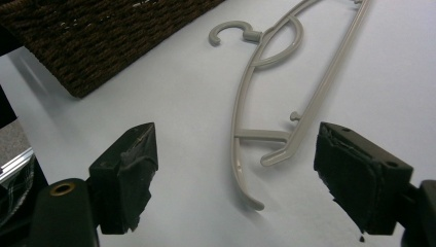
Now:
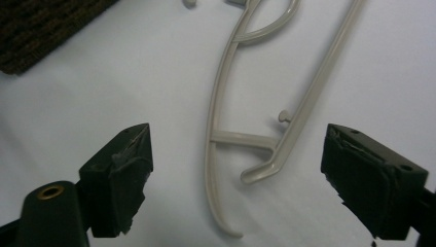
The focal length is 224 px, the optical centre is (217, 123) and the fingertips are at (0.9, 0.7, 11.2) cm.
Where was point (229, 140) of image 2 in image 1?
[250, 135]
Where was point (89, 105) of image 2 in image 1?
[135, 117]
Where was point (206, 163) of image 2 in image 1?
[231, 153]
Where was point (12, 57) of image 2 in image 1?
[81, 83]
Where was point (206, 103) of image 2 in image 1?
[230, 111]
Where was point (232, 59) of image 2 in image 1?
[250, 79]
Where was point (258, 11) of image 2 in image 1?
[270, 45]
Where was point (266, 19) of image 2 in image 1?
[277, 49]
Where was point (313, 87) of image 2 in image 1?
[317, 95]
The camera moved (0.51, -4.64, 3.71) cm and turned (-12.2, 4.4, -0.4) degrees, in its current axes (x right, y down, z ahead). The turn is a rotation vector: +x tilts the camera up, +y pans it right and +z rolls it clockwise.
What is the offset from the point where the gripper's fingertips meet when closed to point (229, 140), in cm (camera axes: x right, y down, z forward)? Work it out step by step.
Same point in image 1: (250, 135)
Lens distortion: small
Corrected for the turn = (250, 135) rotated by (12.2, -4.4, 0.4) degrees = (233, 87)
Shift in y = 87 - 140 = -53 px
Pixels from centre = 87 - 123 = -36 px
Depth = (focal length × move down - pixels from centre × move ahead) / shift = (224 × (-4.64) - (-36) × 3.71) / (-53) = (-1039.36 - (-133.56)) / (-53) = -905.8 / (-53) = 17.1 cm
Right of the camera = (x - centre x) × depth / focal length = (229 - 217) × 17.1 / 224 = 0.9 cm
Down from the camera = (y - centre y) × depth / focal length = (140 - 123) × 17.1 / 224 = 1.3 cm
Offset = (right, down, depth) - fingertips = (0.9, 1.3, 17.1) - (0.9, 0.7, 11.2) = (0.0, 0.6, 5.9) cm
Would closing now pinch that exact spot? no
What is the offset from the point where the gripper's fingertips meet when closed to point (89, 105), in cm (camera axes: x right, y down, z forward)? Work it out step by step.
Same point in image 1: (135, 117)
Lens distortion: small
Corrected for the turn = (135, 117) rotated by (12.2, -4.4, 0.4) degrees = (112, 67)
Shift in y = 67 - 105 = -38 px
Pixels from centre = 67 - 123 = -56 px
Depth = (focal length × move down - pixels from centre × move ahead) / shift = (224 × (-4.64) - (-56) × 3.71) / (-38) = (-1039.36 - (-207.76)) / (-38) = -831.6 / (-38) = 21.9 cm
Right of the camera = (x - centre x) × depth / focal length = (89 - 217) × 21.9 / 224 = -12.5 cm
Down from the camera = (y - centre y) × depth / focal length = (105 - 123) × 21.9 / 224 = -1.8 cm
Offset = (right, down, depth) - fingertips = (-12.5, -1.8, 21.9) - (0.9, 0.7, 11.2) = (-13.4, -2.5, 10.7) cm
Would closing now pinch that exact spot? no
